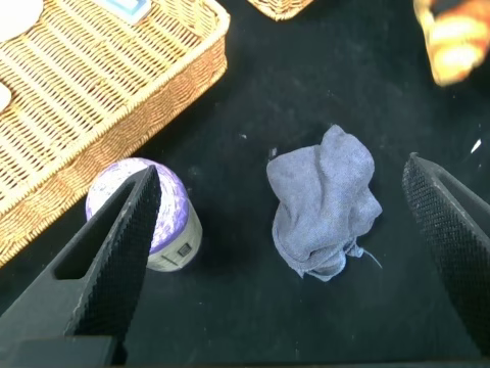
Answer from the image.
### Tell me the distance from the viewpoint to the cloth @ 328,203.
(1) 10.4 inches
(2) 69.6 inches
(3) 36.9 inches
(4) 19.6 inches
1

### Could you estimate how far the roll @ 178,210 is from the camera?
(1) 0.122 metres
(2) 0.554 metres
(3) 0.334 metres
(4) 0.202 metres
4

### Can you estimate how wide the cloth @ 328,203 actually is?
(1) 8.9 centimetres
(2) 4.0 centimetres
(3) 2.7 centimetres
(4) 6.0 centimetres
1

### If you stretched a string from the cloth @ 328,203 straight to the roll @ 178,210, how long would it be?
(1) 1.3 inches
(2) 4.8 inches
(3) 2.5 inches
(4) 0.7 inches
2

